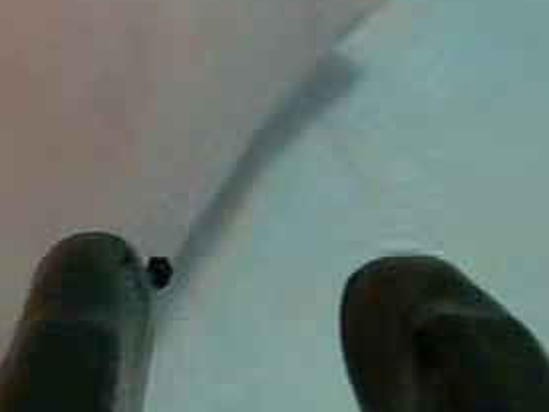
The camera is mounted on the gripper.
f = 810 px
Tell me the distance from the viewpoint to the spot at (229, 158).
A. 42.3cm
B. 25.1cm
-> B.
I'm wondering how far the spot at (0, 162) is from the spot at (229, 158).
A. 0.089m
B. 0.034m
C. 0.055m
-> A.
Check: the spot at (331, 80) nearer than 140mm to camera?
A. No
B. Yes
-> A.
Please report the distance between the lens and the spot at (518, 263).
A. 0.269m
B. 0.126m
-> A.
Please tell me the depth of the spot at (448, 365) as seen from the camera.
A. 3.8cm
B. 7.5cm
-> B.
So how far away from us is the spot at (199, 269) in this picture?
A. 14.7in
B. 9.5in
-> B.
